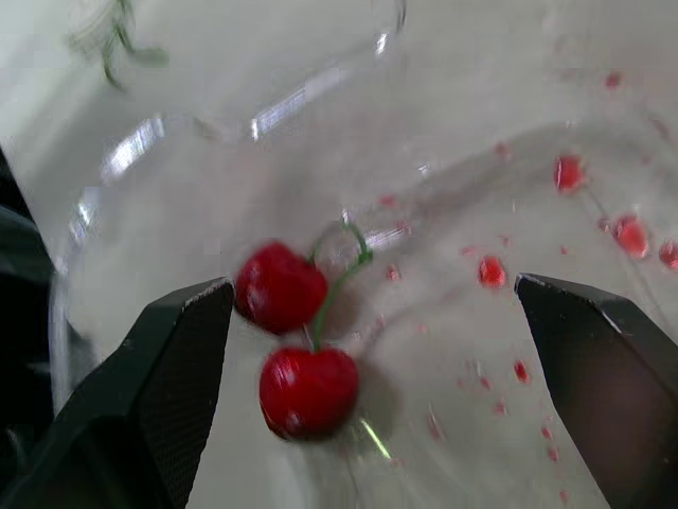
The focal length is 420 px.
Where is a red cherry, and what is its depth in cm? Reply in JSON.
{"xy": [307, 387], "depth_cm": 12.7}
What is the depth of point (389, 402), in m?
0.137
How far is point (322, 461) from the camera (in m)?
0.144
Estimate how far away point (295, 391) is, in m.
0.126
